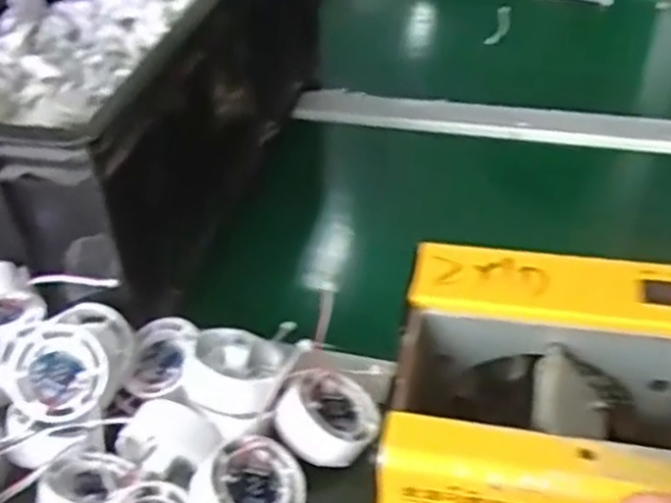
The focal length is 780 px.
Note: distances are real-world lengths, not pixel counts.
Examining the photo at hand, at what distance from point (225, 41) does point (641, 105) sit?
2.126 feet

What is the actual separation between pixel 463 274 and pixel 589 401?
7.4 centimetres

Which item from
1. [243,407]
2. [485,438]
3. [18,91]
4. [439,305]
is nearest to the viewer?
[485,438]

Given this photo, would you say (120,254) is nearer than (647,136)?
Yes

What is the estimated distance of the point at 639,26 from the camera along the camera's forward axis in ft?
3.35

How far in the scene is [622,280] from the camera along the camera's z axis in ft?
1.09

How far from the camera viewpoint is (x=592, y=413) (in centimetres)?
32.4

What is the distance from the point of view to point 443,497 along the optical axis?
0.897 ft

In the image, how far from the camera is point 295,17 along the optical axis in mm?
743

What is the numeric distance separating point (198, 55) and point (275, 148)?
0.603 feet

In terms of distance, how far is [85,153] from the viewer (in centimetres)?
41.5

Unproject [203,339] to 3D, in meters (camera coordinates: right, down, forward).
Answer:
(-0.076, 0.051, 0.439)

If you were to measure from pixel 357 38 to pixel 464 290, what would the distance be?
3.228 feet

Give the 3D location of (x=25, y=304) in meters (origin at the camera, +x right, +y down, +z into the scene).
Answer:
(-0.193, 0.033, 0.473)

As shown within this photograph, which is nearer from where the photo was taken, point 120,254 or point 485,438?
point 485,438

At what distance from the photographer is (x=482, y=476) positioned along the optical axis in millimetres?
267

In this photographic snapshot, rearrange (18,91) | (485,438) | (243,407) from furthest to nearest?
(18,91) → (243,407) → (485,438)

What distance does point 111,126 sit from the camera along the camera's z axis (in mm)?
426

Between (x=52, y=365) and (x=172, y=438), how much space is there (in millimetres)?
80

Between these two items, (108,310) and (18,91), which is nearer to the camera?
(108,310)

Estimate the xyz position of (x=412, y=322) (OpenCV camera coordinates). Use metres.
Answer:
(0.031, 0.030, 0.324)

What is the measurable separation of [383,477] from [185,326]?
0.765 feet

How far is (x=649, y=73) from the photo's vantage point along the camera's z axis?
3.344 feet
